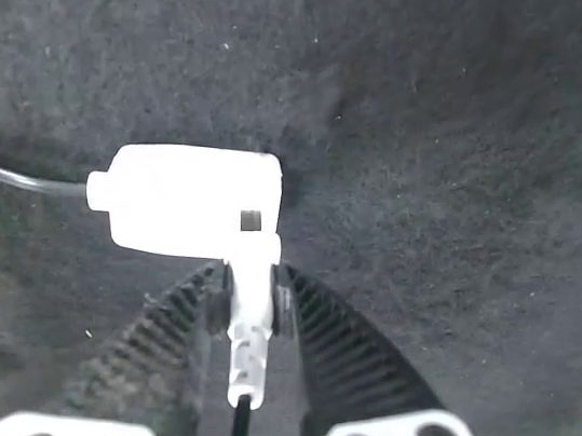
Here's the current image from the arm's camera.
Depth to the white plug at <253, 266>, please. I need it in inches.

4.9 in

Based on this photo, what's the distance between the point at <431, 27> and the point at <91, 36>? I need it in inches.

3.5 in

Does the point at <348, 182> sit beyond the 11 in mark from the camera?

no

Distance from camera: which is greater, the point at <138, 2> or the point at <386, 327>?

the point at <386, 327>

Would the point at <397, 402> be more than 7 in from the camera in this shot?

no

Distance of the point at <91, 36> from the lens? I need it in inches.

4.9 in

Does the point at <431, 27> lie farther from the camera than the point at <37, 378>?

no

